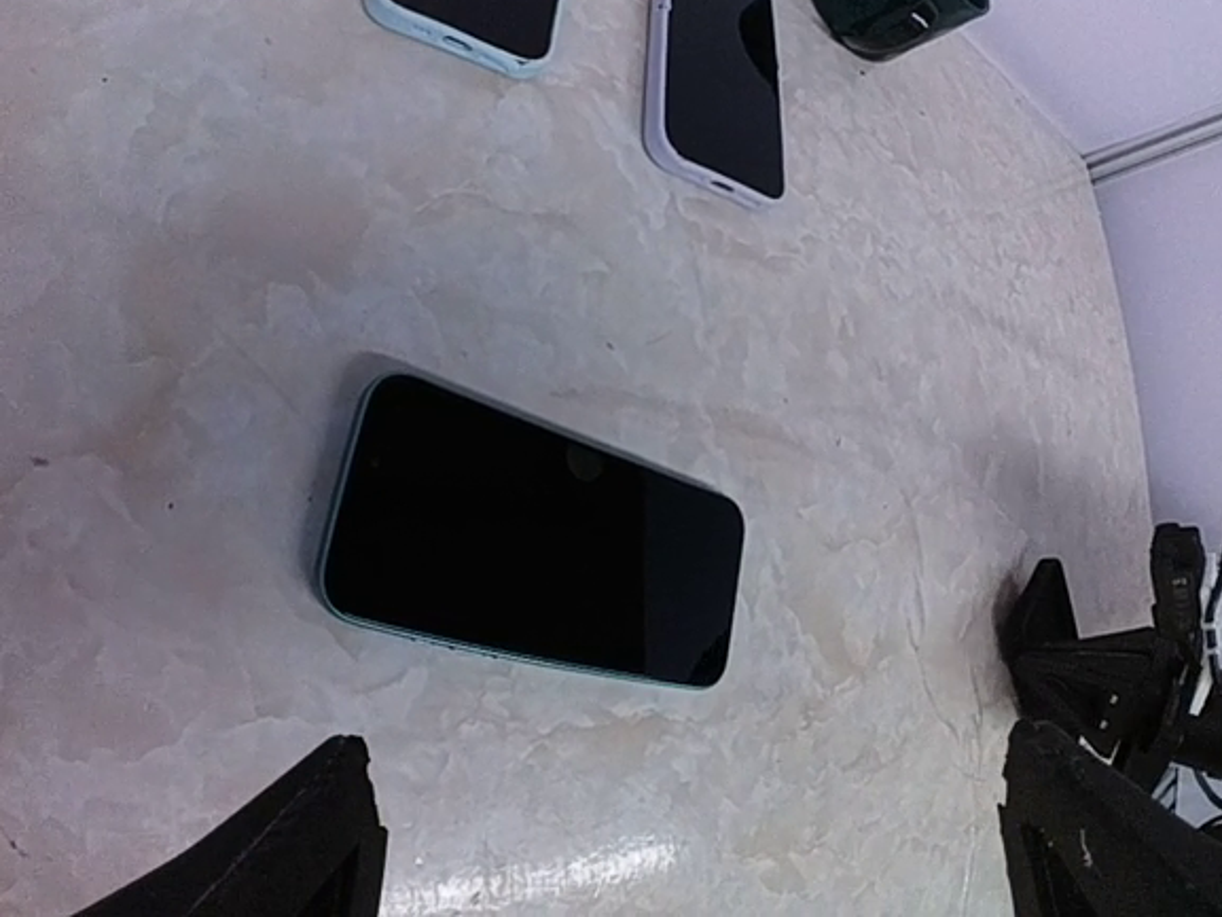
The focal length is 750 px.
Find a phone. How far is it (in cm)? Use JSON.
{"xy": [492, 534], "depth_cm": 20.9}
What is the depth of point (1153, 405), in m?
0.748
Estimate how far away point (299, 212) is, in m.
0.196
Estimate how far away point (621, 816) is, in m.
0.224
